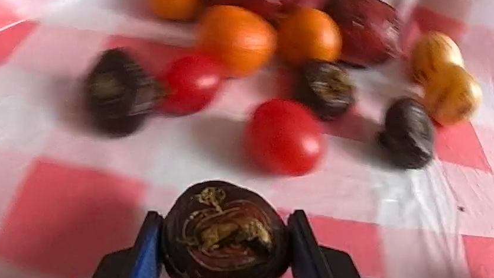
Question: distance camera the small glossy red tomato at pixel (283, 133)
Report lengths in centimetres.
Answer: 16.1 centimetres.

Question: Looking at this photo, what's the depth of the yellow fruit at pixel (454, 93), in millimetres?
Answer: 209 millimetres.

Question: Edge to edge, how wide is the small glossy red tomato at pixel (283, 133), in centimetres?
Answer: 3.7 centimetres.

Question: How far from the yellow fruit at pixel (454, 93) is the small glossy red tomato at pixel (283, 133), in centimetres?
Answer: 13.7 centimetres.

